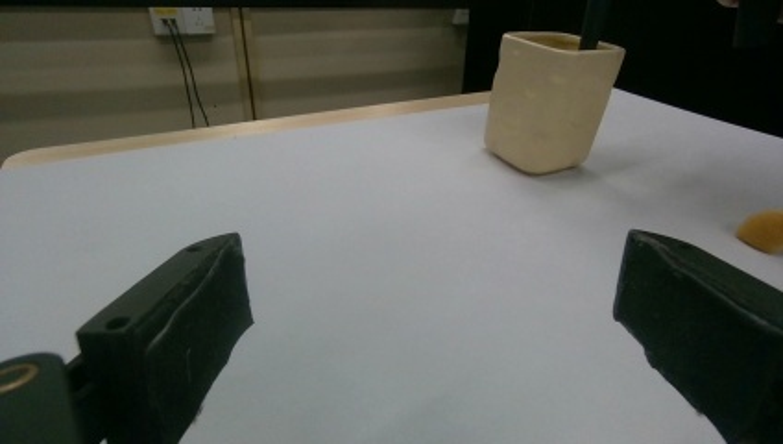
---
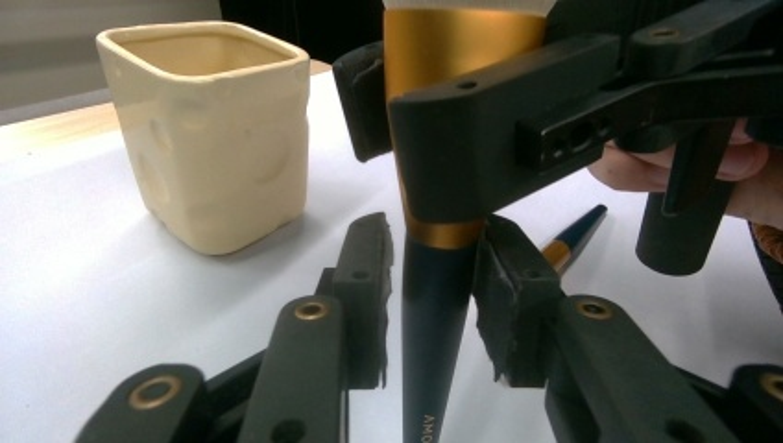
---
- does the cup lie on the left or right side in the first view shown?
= right
